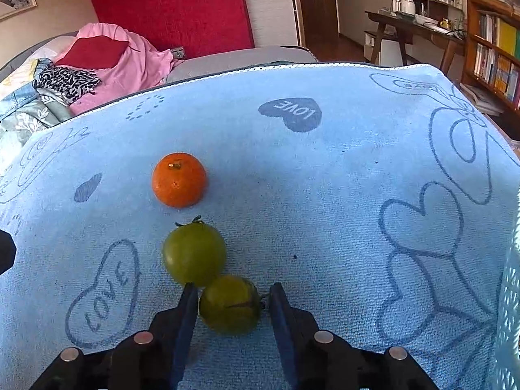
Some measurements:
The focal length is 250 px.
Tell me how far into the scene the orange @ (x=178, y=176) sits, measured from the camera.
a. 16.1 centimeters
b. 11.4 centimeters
a
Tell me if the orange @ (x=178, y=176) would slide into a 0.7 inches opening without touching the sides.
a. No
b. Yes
a
